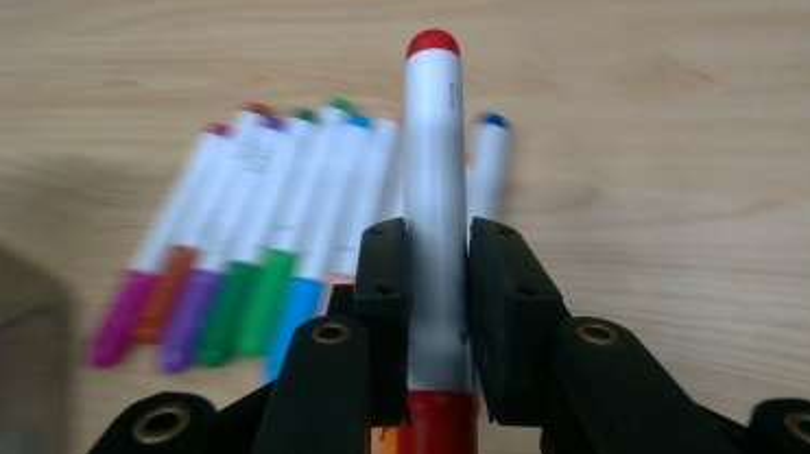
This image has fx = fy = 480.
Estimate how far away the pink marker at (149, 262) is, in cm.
23.6
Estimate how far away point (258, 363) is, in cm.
20.7
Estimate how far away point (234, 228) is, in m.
0.223
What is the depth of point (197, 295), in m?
0.211
